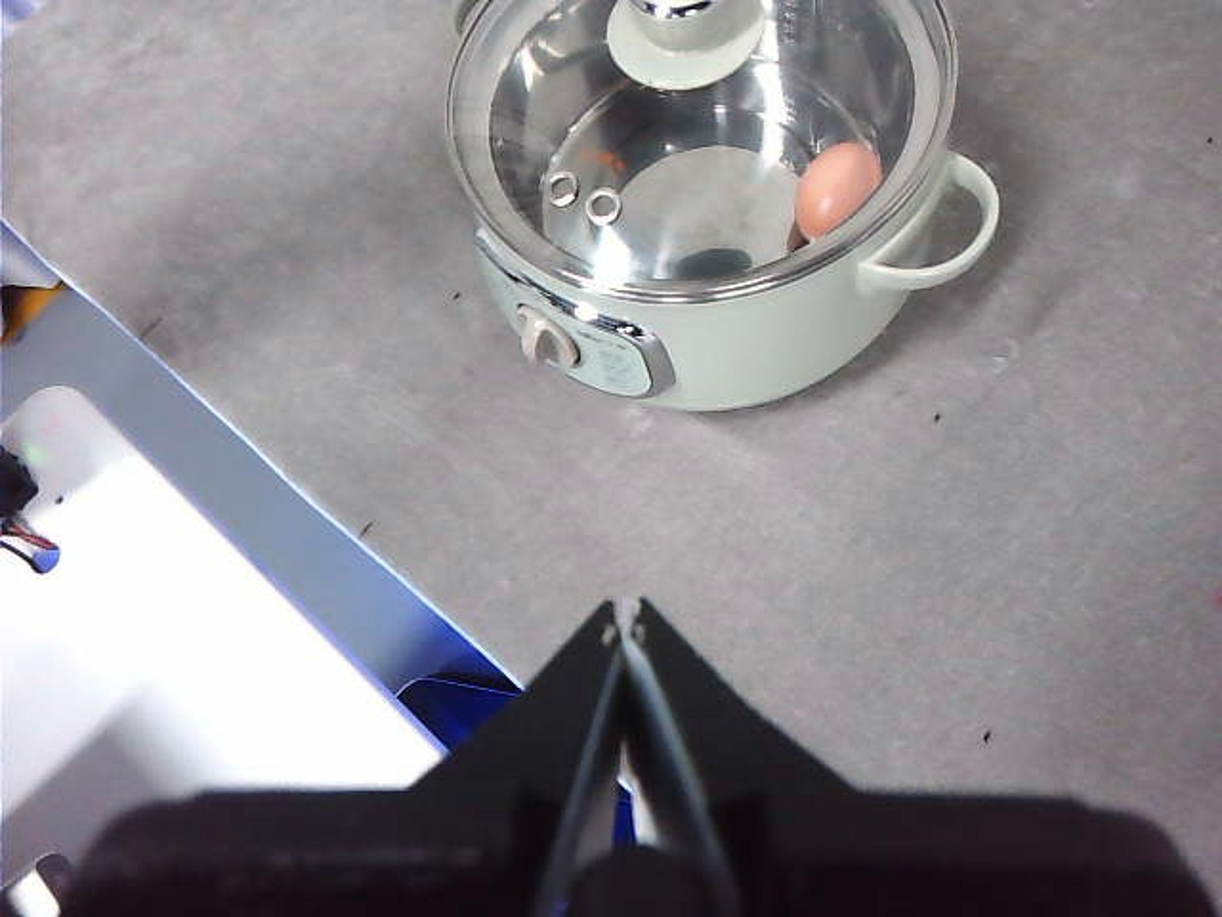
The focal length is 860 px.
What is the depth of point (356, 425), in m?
0.525
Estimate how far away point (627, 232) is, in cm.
52.6
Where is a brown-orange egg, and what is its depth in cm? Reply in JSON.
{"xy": [839, 188], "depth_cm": 43.6}
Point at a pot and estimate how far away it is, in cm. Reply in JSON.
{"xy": [764, 344], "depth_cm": 40.4}
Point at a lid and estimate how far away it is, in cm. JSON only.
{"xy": [688, 172], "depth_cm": 53.3}
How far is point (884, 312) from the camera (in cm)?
43.2
